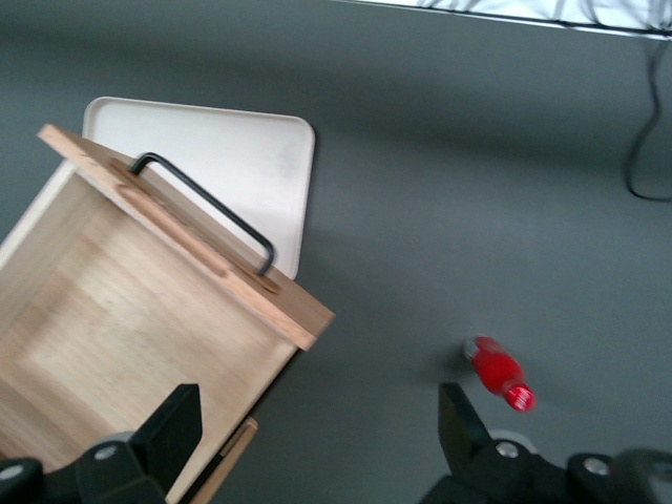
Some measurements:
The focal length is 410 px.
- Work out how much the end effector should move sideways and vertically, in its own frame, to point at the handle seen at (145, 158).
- left 18 centimeters; up 11 centimeters
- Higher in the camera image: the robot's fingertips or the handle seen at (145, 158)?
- the handle seen at (145, 158)
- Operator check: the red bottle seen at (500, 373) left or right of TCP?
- right
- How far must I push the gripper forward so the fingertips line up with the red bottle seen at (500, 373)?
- 31 centimeters
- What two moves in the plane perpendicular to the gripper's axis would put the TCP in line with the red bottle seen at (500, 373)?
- right 20 centimeters; down 13 centimeters
